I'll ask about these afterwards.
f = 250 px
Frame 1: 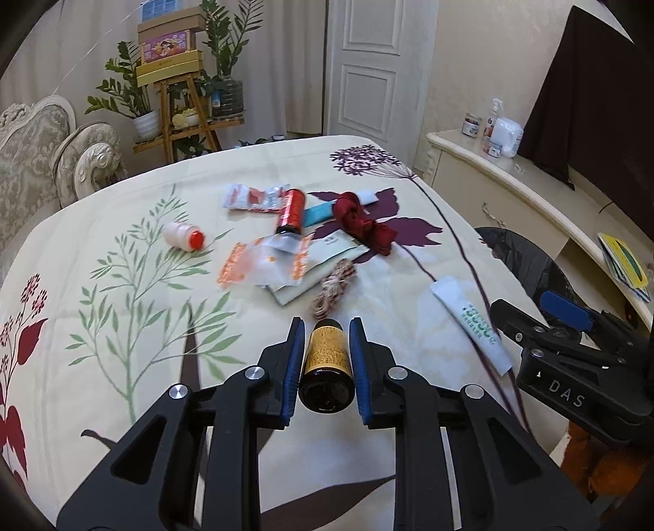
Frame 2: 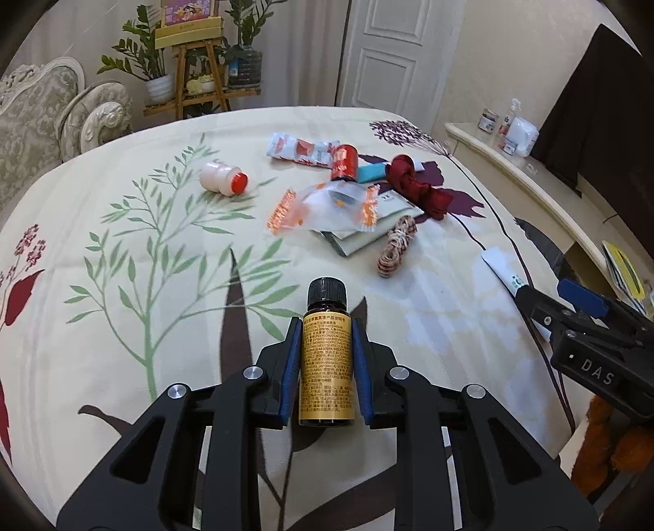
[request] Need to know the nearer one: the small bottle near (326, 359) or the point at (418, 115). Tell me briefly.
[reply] Going with the small bottle near (326, 359).
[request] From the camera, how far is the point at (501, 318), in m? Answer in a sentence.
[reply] Its depth is about 0.147 meters.
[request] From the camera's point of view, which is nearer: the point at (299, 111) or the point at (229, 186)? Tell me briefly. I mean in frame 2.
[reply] the point at (229, 186)
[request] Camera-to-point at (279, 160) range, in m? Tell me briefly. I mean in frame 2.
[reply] Close to 0.235 meters.
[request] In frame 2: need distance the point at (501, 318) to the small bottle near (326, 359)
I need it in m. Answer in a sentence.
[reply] It's about 0.135 meters.
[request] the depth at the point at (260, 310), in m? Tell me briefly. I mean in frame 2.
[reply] Roughly 0.135 meters from the viewpoint.
